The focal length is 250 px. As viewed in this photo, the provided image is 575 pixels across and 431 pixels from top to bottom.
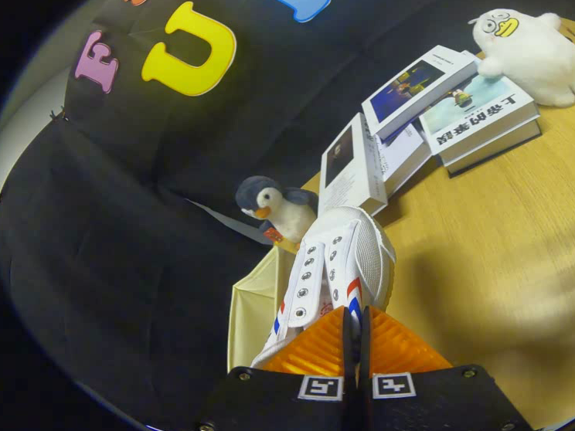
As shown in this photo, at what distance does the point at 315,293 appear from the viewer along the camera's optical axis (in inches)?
5.78

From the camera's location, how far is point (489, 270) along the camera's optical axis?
0.223 meters

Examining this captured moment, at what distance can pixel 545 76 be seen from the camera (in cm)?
13.9

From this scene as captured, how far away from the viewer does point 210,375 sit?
32.29 inches

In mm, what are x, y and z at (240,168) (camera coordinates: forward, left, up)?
(972, 190, 204)

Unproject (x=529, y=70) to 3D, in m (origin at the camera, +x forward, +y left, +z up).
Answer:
(0.156, -0.288, 0.222)

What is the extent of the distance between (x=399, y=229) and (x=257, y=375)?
0.378 metres

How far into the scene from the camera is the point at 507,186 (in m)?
0.236

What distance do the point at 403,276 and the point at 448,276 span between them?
0.080 meters

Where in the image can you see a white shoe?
[338,266]

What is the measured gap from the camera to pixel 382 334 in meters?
0.103

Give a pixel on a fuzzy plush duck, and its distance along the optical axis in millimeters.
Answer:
[535,57], 131 millimeters

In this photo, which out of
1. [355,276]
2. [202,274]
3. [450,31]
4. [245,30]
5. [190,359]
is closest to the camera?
[355,276]

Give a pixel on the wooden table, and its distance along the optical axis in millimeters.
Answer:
(551, 231), 162 millimeters

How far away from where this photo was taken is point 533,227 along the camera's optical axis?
7.32 inches

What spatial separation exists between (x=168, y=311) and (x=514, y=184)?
3.815ft

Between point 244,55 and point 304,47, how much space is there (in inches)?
7.20

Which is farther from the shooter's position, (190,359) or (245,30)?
(190,359)

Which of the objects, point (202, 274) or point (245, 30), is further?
point (202, 274)

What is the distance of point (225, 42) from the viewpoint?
1.874 feet
